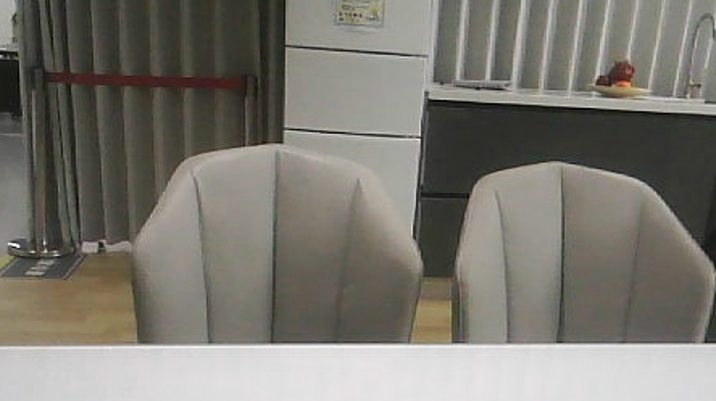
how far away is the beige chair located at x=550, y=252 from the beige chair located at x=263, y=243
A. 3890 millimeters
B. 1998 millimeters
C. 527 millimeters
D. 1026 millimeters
C
